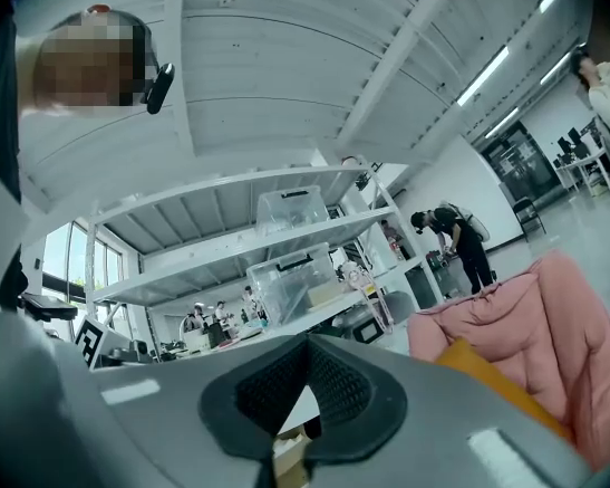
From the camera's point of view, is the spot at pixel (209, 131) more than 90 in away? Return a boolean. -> False
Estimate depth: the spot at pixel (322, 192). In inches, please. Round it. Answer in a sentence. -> The camera is separated from the spot at pixel (322, 192) by 58 in.
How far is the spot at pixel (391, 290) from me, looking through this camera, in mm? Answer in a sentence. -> In this image, the depth of the spot at pixel (391, 290) is roughly 1499 mm.
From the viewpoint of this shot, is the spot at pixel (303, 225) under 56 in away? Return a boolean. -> True
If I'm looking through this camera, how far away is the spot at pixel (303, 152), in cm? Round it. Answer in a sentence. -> The depth of the spot at pixel (303, 152) is 195 cm.
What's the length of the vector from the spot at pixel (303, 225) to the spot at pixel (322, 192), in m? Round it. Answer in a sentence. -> Between the spot at pixel (303, 225) and the spot at pixel (322, 192), the distance is 0.61 m.
